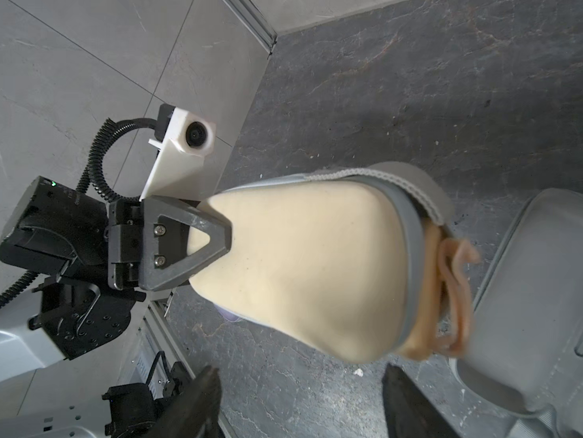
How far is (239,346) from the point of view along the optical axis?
0.459 meters

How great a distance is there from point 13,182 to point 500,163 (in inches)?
29.83

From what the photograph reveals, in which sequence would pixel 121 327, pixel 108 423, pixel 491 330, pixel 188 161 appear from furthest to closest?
1. pixel 108 423
2. pixel 121 327
3. pixel 491 330
4. pixel 188 161

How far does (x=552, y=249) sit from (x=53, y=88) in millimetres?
761

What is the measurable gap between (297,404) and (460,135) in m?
0.389

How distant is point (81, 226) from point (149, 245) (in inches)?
2.71

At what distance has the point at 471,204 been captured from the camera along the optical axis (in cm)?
28.8

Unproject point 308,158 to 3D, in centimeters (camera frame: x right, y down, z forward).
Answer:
(3.1, -10.1, 47.6)

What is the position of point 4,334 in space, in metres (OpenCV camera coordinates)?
(-0.241, 0.092, 0.234)

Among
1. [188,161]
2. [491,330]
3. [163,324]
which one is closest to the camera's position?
[188,161]

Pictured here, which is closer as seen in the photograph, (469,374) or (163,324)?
(469,374)

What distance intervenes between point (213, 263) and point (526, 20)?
42.8 cm

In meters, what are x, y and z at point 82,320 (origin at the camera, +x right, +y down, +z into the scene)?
(-0.187, 0.085, 0.247)

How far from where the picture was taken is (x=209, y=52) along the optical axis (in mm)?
650

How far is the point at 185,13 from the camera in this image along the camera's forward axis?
0.600 metres

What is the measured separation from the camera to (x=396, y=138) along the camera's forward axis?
37.1 cm

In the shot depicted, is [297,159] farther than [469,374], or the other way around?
[297,159]

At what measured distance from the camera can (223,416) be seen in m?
0.442

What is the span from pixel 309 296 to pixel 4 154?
24.80 inches

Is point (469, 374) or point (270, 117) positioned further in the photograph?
point (270, 117)

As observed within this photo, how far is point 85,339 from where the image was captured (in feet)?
0.848

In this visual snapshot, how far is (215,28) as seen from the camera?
2.117ft

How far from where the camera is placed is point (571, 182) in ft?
0.780
